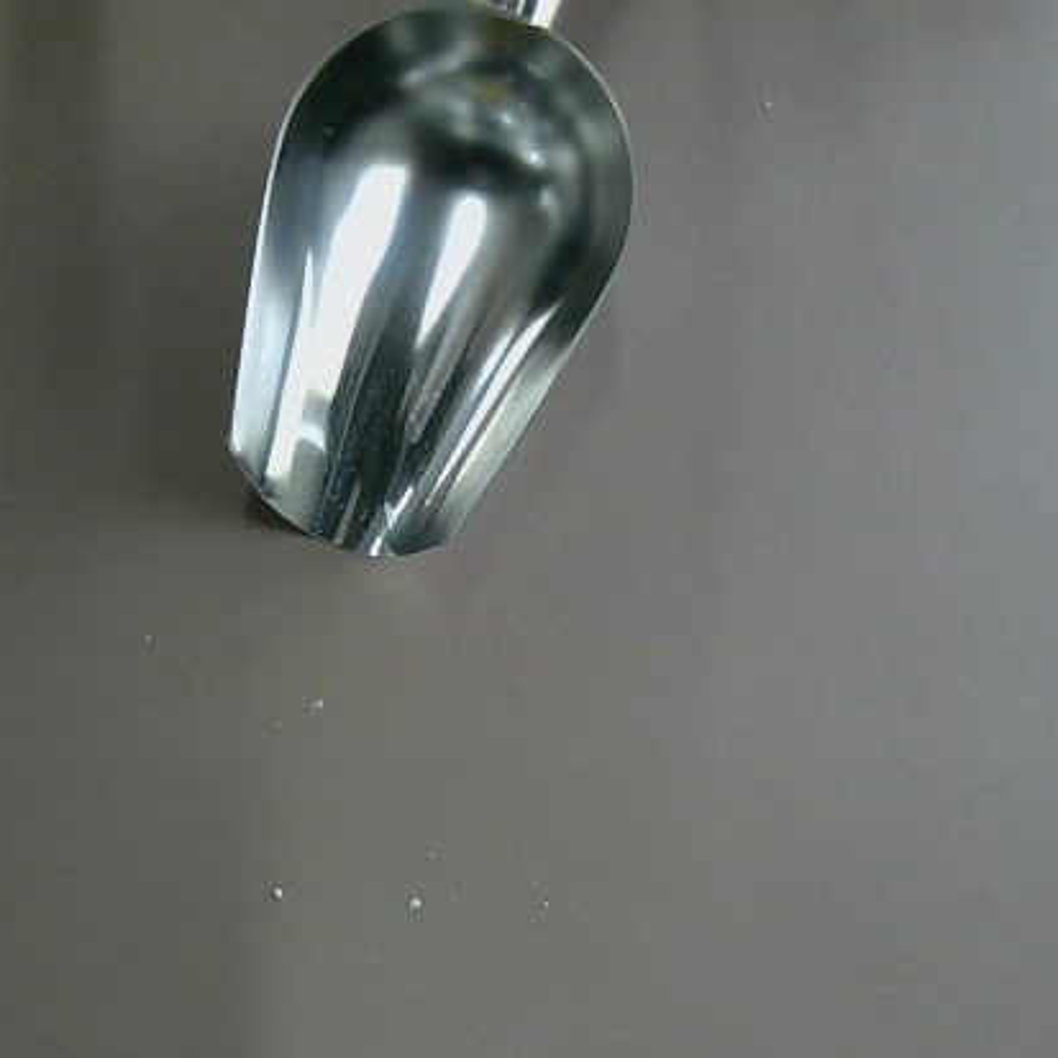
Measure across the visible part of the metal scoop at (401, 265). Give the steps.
Actual size ≈ 9.3 cm
Opposite edges: (257, 237), (597, 305)
Apparent size = √((597 − 257)² + (305 − 237)²) = 347 px
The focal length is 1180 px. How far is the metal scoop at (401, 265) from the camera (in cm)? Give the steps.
Distance from the camera = focal length × actual size ÷ apparent size = 1180 × 9.3 ÷ 347 = 31.6 cm
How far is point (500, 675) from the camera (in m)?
0.348
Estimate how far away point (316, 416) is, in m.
0.332
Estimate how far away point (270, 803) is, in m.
0.342
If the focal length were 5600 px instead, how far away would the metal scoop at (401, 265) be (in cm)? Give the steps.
Distance from the camera = focal length × actual size ÷ apparent size = 5600 × 9.3 ÷ 347 = 150.1 cm
